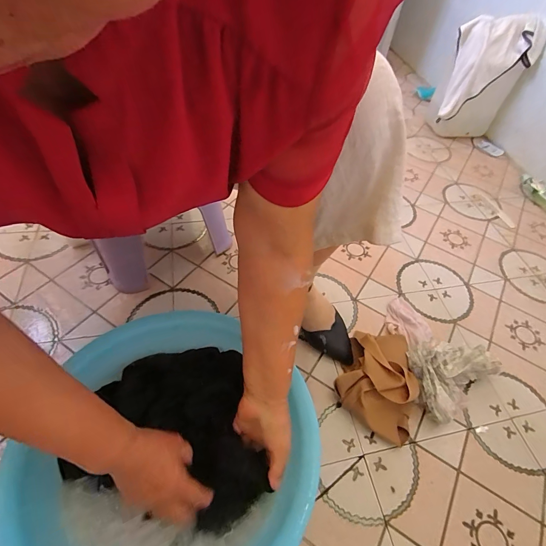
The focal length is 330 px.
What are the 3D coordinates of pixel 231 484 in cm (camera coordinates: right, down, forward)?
(-5.4, 27.8, 42.3)

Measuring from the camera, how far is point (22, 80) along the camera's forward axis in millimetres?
168

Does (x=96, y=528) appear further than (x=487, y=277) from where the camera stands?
No

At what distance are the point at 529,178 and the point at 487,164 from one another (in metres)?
0.14

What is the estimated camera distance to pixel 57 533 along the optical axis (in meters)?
0.39

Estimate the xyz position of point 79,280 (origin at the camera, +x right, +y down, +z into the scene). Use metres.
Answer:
(-0.409, 0.018, 0.709)

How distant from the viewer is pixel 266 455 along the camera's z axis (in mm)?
465

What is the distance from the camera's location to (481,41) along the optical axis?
3.268ft

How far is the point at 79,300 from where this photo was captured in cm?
67.5

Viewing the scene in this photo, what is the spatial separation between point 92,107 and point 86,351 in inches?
16.60

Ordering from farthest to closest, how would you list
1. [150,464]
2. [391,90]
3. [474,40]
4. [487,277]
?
1. [474,40]
2. [487,277]
3. [150,464]
4. [391,90]

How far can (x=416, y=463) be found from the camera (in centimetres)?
52.0

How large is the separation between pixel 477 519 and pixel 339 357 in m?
0.32

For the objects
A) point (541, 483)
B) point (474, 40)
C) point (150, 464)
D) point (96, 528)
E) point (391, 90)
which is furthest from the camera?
point (474, 40)

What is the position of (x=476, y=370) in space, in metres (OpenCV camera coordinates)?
(0.377, 0.181, 0.580)

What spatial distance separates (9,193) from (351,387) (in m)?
0.52

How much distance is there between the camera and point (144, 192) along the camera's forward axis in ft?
0.80

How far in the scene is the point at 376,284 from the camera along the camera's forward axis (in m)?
0.75

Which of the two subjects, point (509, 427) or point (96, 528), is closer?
point (96, 528)

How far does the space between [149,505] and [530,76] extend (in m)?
1.57

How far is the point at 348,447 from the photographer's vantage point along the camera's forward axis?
0.53m

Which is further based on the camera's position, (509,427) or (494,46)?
(494,46)

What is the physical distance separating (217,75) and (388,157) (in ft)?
0.68
